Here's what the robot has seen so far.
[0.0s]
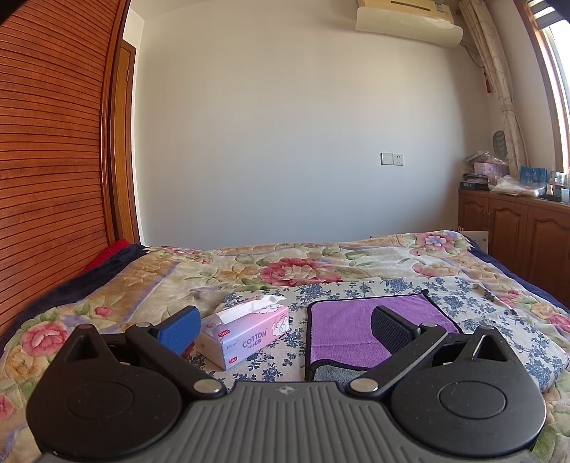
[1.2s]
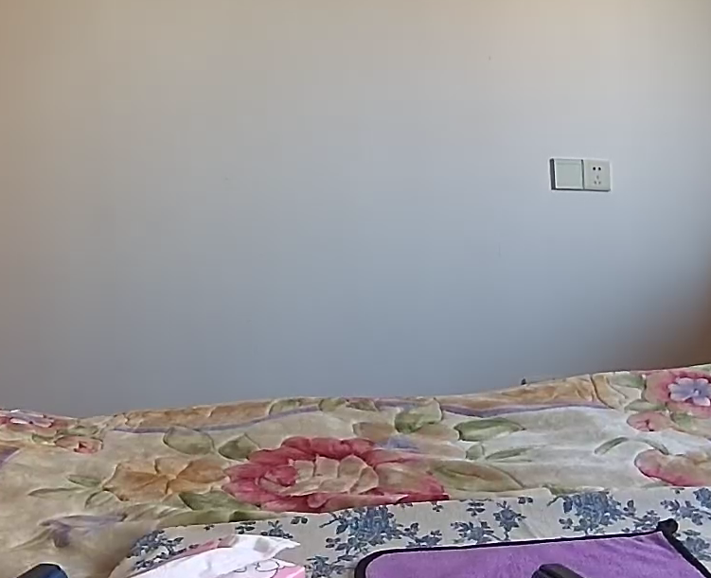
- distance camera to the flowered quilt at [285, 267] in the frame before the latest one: 0.907 m
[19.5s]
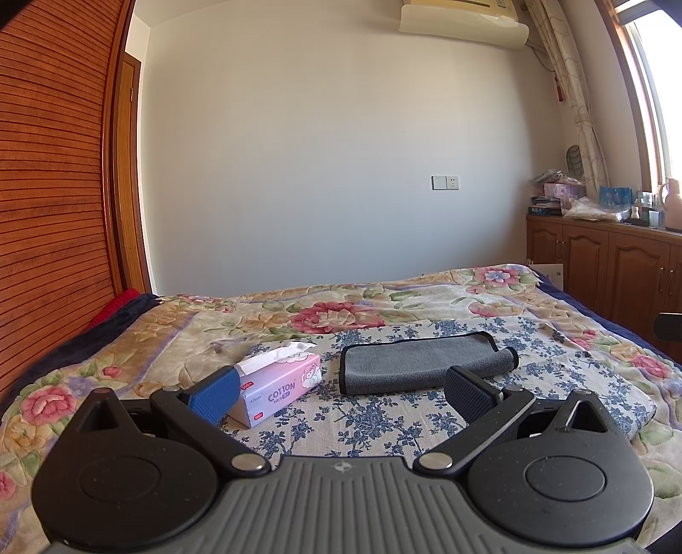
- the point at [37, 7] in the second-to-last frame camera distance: 1.715 m
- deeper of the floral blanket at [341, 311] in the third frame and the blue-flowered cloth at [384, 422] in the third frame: The floral blanket
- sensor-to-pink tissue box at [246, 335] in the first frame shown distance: 0.389 m
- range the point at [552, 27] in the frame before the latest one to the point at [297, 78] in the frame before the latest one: 0.703 m
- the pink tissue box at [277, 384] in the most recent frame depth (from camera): 0.423 m
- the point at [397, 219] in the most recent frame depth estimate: 1.810 m
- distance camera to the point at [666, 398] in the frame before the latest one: 1.048 m
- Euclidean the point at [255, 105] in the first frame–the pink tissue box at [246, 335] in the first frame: 1.675 m
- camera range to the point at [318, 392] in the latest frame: 0.484 m
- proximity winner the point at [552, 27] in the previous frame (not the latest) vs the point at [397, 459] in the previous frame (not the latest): The point at [397, 459] in the previous frame (not the latest)
